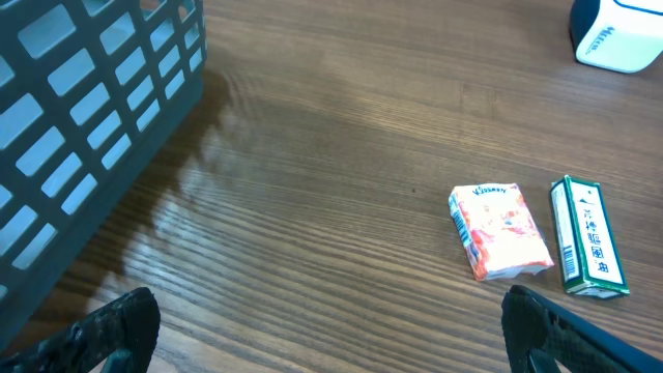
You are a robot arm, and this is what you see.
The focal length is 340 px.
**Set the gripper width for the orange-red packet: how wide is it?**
53 mm.

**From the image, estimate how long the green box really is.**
98 mm.

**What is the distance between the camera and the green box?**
238 mm.

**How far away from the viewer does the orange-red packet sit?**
244 mm.

